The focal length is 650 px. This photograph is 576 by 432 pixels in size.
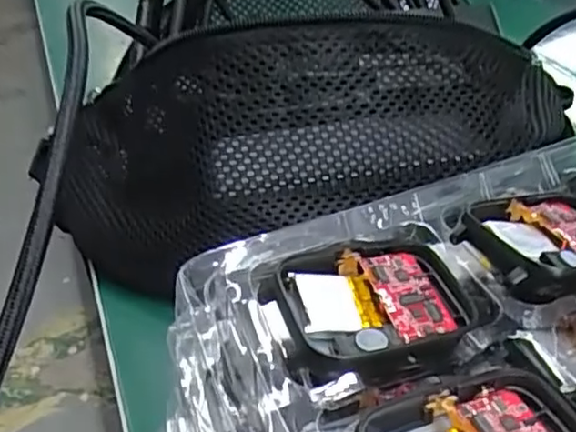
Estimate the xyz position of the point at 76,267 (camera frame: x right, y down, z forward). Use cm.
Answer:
(-42.1, 10.7, 134.6)

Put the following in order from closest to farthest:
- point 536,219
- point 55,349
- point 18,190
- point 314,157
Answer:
point 536,219 < point 314,157 < point 55,349 < point 18,190

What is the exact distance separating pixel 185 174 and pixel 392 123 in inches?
3.62

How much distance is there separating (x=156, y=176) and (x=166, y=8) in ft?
0.45

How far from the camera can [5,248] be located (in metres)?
1.44

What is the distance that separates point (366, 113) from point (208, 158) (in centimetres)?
6.8

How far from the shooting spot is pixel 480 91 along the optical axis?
0.948 ft

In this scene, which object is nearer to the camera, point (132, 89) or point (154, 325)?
point (154, 325)

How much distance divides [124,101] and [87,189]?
4.7cm

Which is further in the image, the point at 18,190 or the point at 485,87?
the point at 18,190

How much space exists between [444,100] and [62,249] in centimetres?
118.3

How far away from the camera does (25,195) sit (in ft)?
5.05

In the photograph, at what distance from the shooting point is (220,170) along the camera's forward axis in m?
0.28

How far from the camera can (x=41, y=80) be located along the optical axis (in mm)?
1793

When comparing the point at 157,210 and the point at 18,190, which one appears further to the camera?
the point at 18,190

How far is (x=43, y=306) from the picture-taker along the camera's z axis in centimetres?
133.8

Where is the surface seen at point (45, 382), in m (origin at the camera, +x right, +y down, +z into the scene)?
(-0.430, 0.297, 1.172)

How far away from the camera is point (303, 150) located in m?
0.28

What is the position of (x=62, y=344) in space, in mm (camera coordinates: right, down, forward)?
(-419, 241, 1235)

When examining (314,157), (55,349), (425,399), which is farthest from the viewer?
(55,349)

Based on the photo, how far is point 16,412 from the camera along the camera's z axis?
1110mm

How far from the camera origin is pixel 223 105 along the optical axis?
0.895 feet

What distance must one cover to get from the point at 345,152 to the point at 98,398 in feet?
3.22
